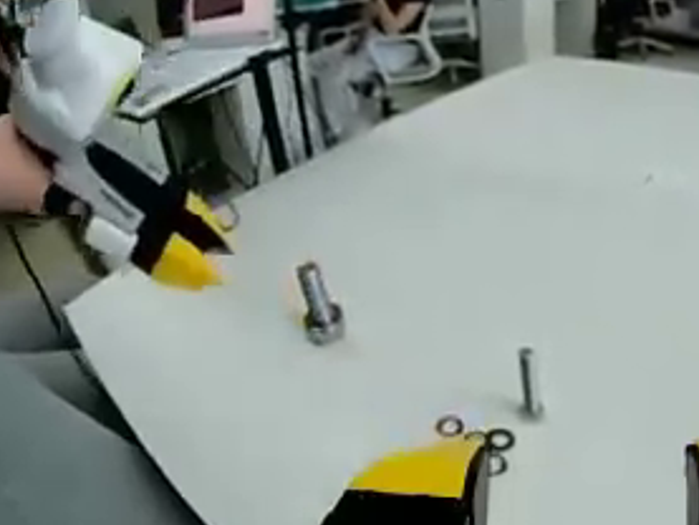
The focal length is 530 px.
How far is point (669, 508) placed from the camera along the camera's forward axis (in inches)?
9.49

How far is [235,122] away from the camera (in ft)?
8.045

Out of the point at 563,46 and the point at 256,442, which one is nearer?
the point at 256,442

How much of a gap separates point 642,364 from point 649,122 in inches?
21.94

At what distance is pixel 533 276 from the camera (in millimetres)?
461

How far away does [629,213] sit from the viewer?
51.1 centimetres

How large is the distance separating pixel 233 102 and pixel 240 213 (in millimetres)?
1845

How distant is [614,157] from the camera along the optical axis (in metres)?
0.631

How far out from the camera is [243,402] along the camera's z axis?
415 mm

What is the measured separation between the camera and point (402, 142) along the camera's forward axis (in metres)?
0.819

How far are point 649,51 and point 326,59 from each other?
9.687ft

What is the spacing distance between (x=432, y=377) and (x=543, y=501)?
133 millimetres

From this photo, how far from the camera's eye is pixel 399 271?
518 millimetres

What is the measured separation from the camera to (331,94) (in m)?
2.618

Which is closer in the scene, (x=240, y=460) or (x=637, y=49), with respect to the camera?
(x=240, y=460)

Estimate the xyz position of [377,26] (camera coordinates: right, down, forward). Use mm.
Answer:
(75, -1140, 2456)

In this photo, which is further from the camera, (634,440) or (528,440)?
(528,440)

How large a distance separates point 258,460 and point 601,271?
1.098 ft

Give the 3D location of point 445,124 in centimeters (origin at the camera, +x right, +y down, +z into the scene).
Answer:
(15.5, -22.9, 85.9)

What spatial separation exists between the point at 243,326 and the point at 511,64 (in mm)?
3372

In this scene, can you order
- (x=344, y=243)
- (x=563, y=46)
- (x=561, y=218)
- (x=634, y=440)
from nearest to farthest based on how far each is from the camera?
1. (x=634, y=440)
2. (x=561, y=218)
3. (x=344, y=243)
4. (x=563, y=46)

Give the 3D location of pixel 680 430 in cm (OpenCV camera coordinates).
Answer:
(20.0, 11.5, 28.1)

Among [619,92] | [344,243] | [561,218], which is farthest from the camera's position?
[619,92]
